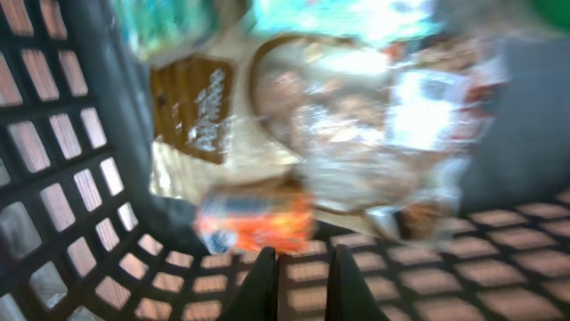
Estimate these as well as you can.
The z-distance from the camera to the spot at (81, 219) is 171 millimetres.
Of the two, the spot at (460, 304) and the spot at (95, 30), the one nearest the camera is the spot at (460, 304).
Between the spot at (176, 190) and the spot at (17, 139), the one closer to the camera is the spot at (17, 139).
